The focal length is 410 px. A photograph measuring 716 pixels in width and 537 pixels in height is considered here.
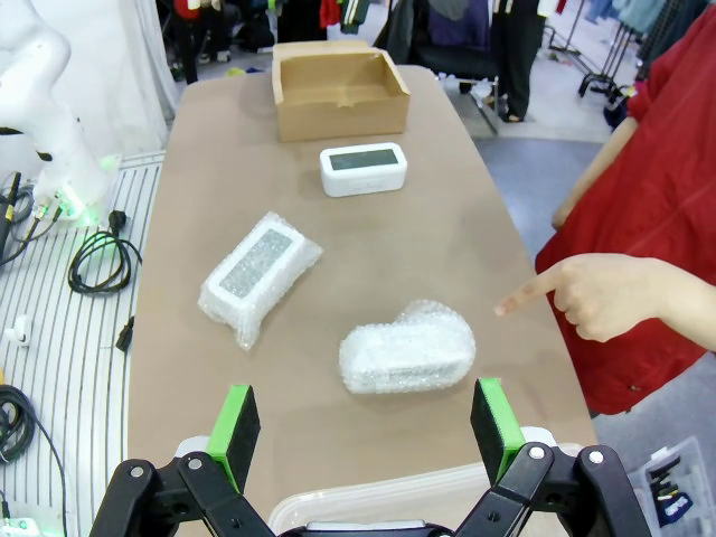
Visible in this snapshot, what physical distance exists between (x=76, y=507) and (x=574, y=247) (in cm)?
90.8

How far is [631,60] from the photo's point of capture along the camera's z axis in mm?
3268

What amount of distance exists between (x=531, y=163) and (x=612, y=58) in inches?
77.94

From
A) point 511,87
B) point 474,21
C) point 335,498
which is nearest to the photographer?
point 335,498

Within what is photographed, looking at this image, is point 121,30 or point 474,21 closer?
point 121,30

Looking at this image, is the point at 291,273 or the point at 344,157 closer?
the point at 291,273

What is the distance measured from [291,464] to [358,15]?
1671 millimetres

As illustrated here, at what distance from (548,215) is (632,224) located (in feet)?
5.252

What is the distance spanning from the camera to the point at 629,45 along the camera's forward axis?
329.1 centimetres

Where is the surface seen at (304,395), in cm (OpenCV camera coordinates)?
(-6.4, 14.4, 47.3)

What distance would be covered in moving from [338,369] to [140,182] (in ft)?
2.234

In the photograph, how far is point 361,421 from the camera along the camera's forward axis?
0.459 m

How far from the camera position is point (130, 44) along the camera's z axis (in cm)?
141.2

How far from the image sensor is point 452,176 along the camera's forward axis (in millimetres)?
697

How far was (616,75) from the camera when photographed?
9.645 feet

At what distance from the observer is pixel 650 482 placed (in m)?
1.139

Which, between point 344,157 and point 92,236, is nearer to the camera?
point 344,157

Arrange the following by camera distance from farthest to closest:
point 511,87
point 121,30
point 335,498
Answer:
point 511,87
point 121,30
point 335,498

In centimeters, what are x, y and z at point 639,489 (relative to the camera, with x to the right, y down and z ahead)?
(99.4, 75.5, 104.7)

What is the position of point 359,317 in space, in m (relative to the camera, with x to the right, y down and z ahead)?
(0.002, 0.055, 0.536)

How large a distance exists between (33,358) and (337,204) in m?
0.649

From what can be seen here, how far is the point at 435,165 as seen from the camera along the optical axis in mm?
711

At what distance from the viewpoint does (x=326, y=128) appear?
0.713 m
